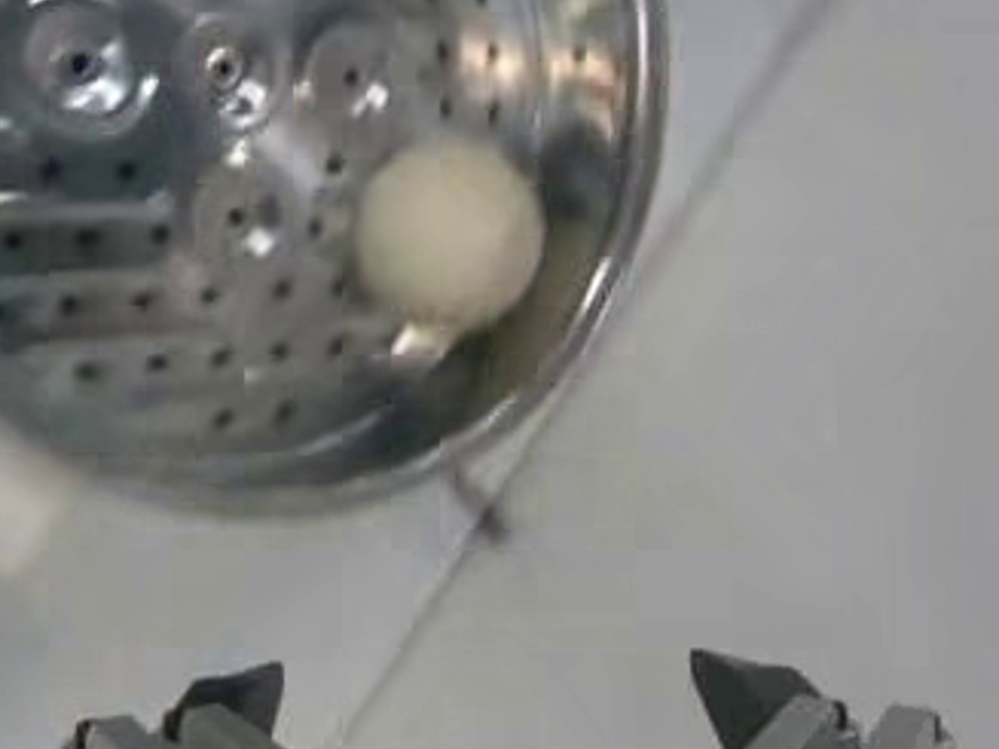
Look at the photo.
width of the baozi at (447, 230)? Answer: Just about 6.9 cm.
What is the distance between the camera and the baozi at (447, 230)? Answer: I'd estimate 36.8 cm.
